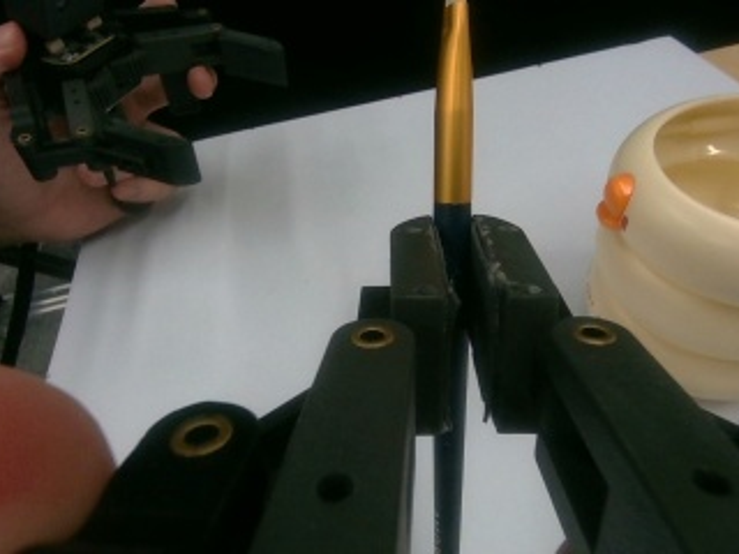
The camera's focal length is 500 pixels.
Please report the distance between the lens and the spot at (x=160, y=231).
36.4 cm
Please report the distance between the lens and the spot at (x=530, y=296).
7.6 cm
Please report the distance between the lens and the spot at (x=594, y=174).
32.3 cm
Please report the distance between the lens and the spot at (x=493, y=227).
10.1 cm
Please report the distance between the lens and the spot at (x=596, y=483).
6.3 cm
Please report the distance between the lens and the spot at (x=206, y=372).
27.8 cm
